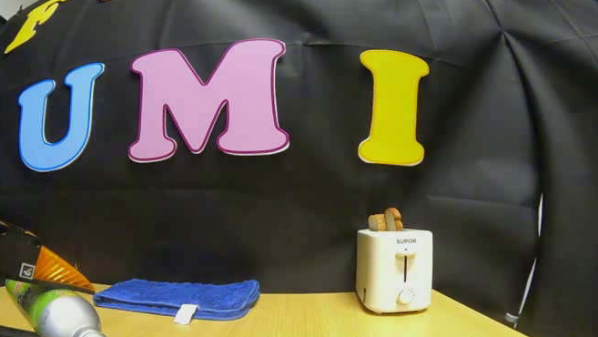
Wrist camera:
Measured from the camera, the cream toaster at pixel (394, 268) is eighteen inches away.
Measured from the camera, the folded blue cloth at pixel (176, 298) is twenty inches away.
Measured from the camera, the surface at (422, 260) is eighteen inches away.
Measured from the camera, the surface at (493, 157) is twenty-three inches away.
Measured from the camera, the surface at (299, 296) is twenty-four inches away.
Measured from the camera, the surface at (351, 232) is twenty-six inches away.
